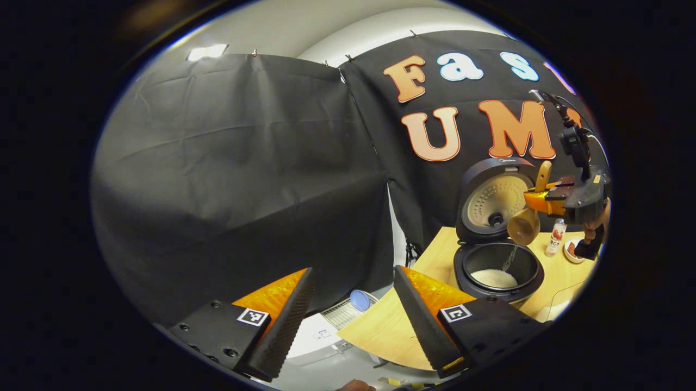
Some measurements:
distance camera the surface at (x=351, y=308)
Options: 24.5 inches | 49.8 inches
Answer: 49.8 inches
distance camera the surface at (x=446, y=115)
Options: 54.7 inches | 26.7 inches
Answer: 26.7 inches
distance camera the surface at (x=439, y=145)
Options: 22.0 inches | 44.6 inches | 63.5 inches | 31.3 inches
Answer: 31.3 inches
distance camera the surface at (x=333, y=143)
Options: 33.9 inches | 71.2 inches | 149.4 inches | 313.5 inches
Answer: 33.9 inches
